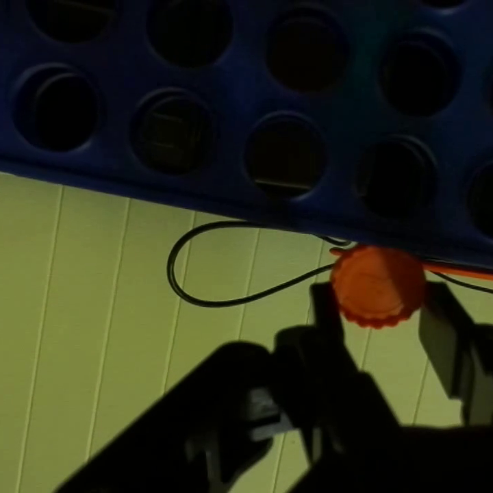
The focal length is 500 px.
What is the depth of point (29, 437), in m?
0.68
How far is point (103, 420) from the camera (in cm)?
67.5
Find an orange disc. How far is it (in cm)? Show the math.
Location: (377, 284)
Edges: (331, 283), (424, 292)
Apparent size = sqrt((424 - 331)**2 + (292 - 283)**2) = 93 px
Actual size ~ 2.9 cm
Depth = focal length * actual size / apparent size = 500 * 2.9 / 93 = 15.6 cm
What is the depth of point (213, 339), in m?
0.66
